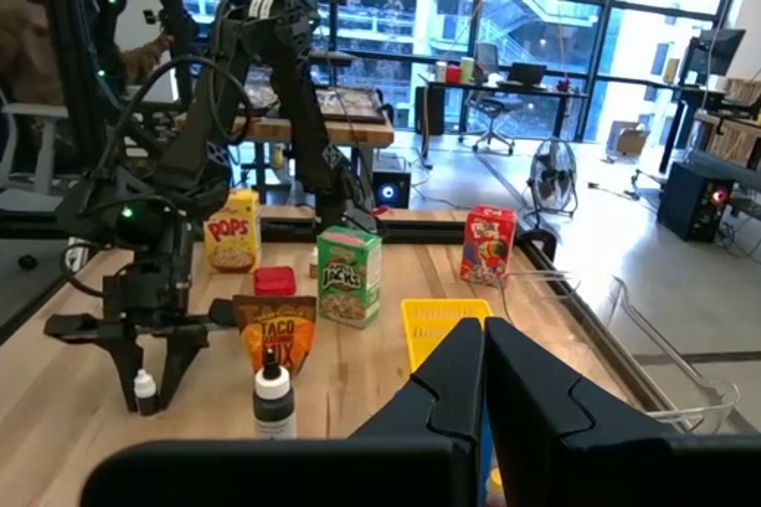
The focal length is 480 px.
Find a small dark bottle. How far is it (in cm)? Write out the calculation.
Location: (275, 410)
Opposite edges: (252, 395), (292, 392)
Apparent span = sqrt((292 - 252)**2 + (395 - 392)**2) = 40 px
Physical span ~ 3.2 cm
Depth = focal length * physical span / apparent span = 480 * 3.2 / 40 = 38.4 cm
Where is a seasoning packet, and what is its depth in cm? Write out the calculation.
Location: (275, 318)
Opposite edges: (242, 334), (314, 336)
Apparent span = sqrt((314 - 242)**2 + (336 - 334)**2) = 72 px
Physical span ~ 7.1 cm
Depth = focal length * physical span / apparent span = 480 * 7.1 / 72 = 47.3 cm
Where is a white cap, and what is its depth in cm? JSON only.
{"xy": [144, 384], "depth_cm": 46.2}
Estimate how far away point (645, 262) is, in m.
2.90
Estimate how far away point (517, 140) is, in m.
4.65
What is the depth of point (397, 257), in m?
0.84
